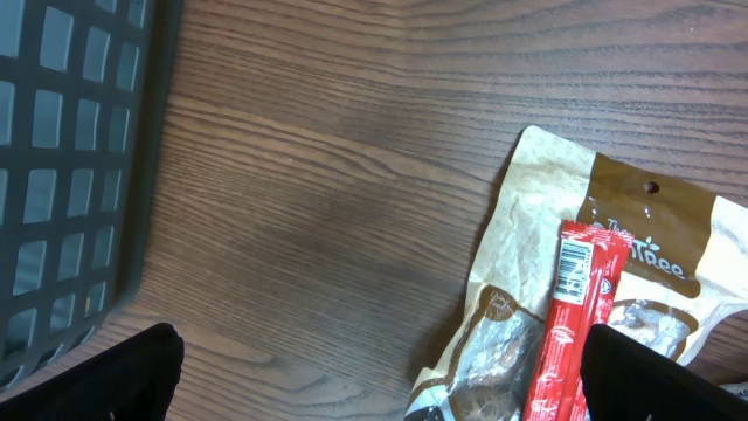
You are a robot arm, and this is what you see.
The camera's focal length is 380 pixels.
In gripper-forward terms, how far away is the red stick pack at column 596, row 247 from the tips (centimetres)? About 10.0 cm along the axis.
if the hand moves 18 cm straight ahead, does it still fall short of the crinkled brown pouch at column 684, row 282 No
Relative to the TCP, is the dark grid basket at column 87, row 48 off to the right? No
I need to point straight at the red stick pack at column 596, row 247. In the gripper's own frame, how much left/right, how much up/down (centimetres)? The alignment correction needed for the red stick pack at column 596, row 247 in the gripper frame is 11.7 cm to the right and 3.2 cm down.
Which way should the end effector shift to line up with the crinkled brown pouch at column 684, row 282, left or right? From what I can see, right.
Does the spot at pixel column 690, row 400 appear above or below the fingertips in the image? The spot at pixel column 690, row 400 appears below the fingertips in the image.
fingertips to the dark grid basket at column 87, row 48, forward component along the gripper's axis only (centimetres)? 13.1 cm forward.
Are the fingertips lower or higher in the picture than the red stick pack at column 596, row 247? The fingertips are lower in the picture.
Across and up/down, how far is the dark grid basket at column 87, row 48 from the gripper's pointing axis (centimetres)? The sideways and vertical offset from the gripper's axis to the dark grid basket at column 87, row 48 is 14.2 cm to the left and 6.3 cm up.
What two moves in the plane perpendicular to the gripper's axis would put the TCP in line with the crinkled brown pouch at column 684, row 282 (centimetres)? It's 16.8 cm to the right and 5.2 cm down.
